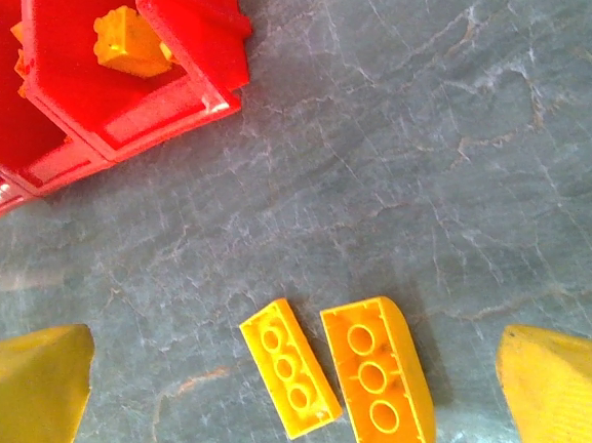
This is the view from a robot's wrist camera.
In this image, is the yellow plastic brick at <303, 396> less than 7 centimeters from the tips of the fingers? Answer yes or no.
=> No
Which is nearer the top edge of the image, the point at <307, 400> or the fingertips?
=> The fingertips
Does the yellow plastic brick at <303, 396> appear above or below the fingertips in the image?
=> Below
